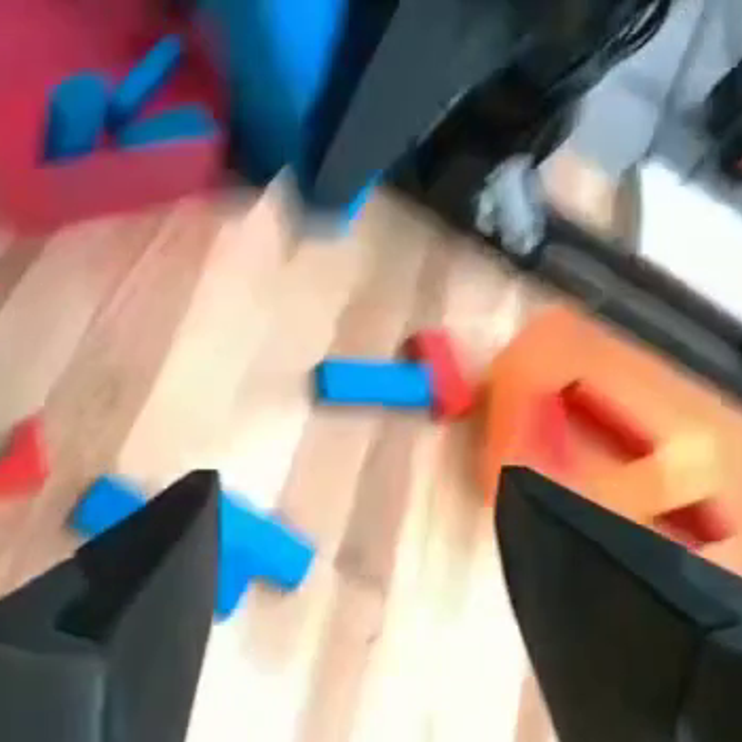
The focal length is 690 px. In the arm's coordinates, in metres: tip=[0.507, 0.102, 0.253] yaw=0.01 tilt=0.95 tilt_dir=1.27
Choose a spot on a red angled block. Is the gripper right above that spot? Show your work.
Red angled block: pixel (430, 347)
Going straight down, the gripper lands at: (95, 682)
Error right in the image ≈ 0.184 m
Error up in the image ≈ 0.213 m
Image right, in the arm's axes = (cos(yaw), sin(yaw)) = (cos(0.01), sin(0.01)) = (1.000, 0.010)
Image up, in the arm's axes = (-sin(yaw), cos(yaw)) = (-0.010, 1.000)
Move = error right × image right + error up × image up = 0.184 × (1.000, 0.010) + 0.213 × (-0.010, 1.000) = (0.182, 0.215) m
Target = tip + move = (0.507, 0.102) + (0.182, 0.215) = (0.689, 0.317) m
Distance to move = √(0.182² + 0.215²) = 0.282 m
Lined up (within 0.02 m)? 0.282 ≥ 0.02, so no
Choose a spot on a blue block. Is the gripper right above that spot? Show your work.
Blue block: pixel (354, 381)
Going straight down, the gripper lands at: (95, 682)
Error right in the image ≈ 0.127 m
Error up in the image ≈ 0.175 m
Image right, in the arm's axes = (cos(yaw), sin(yaw)) = (cos(0.01), sin(0.01)) = (1.000, 0.010)
Image up, in the arm's axes = (-sin(yaw), cos(yaw)) = (-0.010, 1.000)
Move = error right × image right + error up × image up = 0.127 × (1.000, 0.010) + 0.175 × (-0.010, 1.000) = (0.125, 0.176) m
Target = tip + move = (0.507, 0.102) + (0.125, 0.176) = (0.632, 0.278) m
Distance to move = √(0.125² + 0.176²) = 0.216 m
Lined up (within 0.02 m)? 0.216 ≥ 0.02, so no
